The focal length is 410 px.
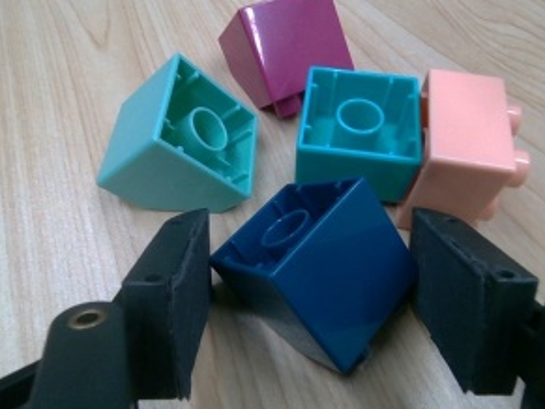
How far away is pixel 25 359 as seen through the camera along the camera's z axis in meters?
0.10

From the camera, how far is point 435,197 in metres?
0.10

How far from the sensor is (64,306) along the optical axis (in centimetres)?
10.5

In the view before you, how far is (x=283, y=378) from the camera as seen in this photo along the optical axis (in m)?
0.10

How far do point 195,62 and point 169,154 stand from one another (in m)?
0.07

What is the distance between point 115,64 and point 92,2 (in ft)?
0.14

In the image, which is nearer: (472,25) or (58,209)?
(58,209)

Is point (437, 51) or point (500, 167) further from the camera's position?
point (437, 51)

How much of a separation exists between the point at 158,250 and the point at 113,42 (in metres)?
0.12

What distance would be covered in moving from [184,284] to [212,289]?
1.25 inches

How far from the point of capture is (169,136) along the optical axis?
0.346ft

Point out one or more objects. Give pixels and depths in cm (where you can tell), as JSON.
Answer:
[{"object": "magenta block", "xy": [283, 42], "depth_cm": 12.5}, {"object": "mint green block", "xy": [171, 141]}, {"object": "pink block", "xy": [465, 141], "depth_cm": 9.3}, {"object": "dark blue block", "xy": [321, 267], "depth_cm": 7.2}, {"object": "teal block", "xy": [358, 134], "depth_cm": 10.5}]

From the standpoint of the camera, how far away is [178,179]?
10.5cm

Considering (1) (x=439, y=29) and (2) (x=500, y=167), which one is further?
(1) (x=439, y=29)

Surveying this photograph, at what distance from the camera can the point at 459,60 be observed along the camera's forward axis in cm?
15.5

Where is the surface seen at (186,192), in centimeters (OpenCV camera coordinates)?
(-2.3, -0.3, 11.0)

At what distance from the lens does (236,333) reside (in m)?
0.10

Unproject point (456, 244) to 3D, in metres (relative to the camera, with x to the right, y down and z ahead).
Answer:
(0.034, 0.007, 0.074)
